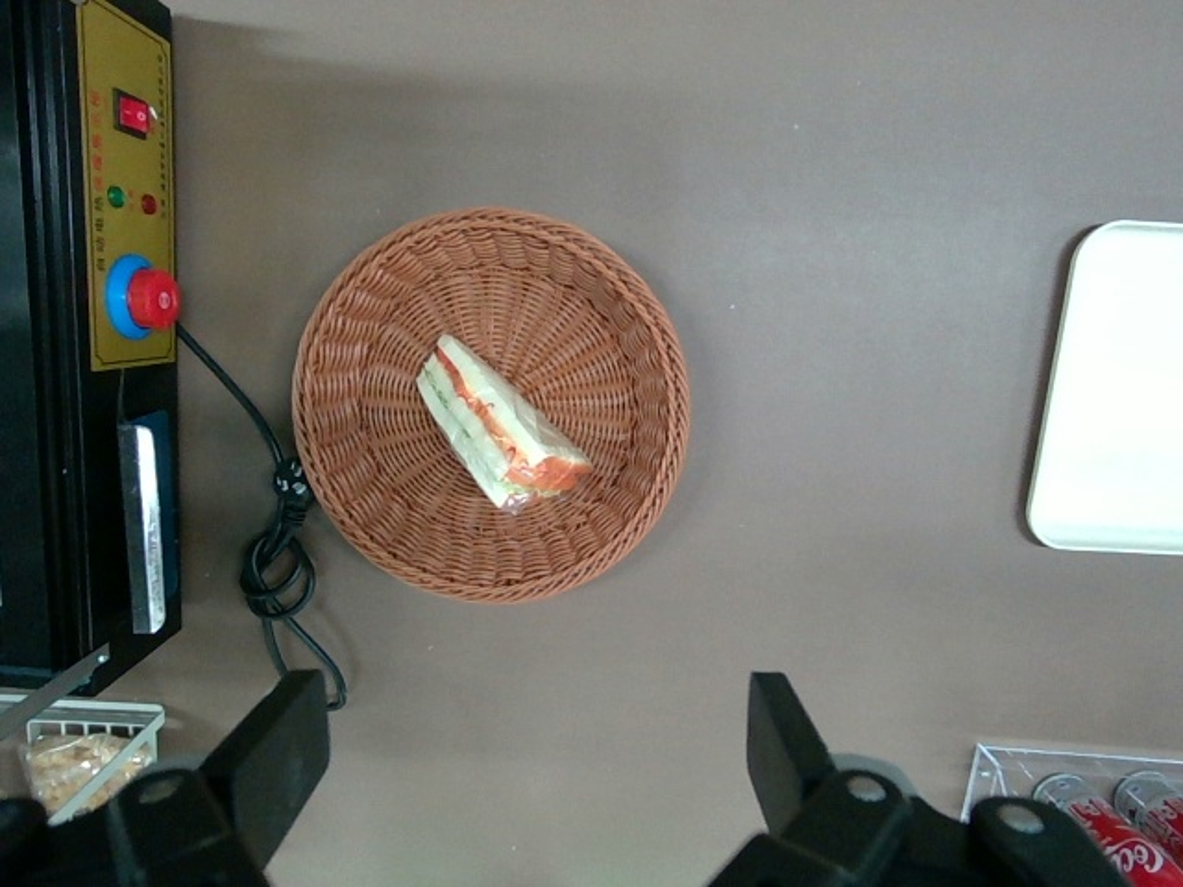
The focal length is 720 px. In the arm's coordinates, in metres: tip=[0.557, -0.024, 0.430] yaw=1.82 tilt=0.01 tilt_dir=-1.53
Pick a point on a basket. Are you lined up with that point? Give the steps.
Basket: at (520, 285)
Where the gripper would land: (581, 434)
Offset right in the image ≈ -0.044 m
Offset up in the image ≈ 0.115 m
Image right, in the arm's axes = (cos(yaw), sin(yaw)) = (cos(1.82), sin(1.82)) = (-0.247, 0.969)
Image up, in the arm's axes = (-sin(yaw), cos(yaw)) = (-0.969, -0.247)
Move = offset right × image right + offset up × image up = -0.044 × (-0.247, 0.969) + 0.115 × (-0.969, -0.247) = (-0.101, -0.071) m
Goal = tip + move = (0.557, -0.024) + (-0.101, -0.071) = (0.456, -0.095) m
Distance to move = √((-0.101)² + (-0.071)²) = 0.123 m
Lined up (within 0.02 m)? 0.123 ≥ 0.02, so no
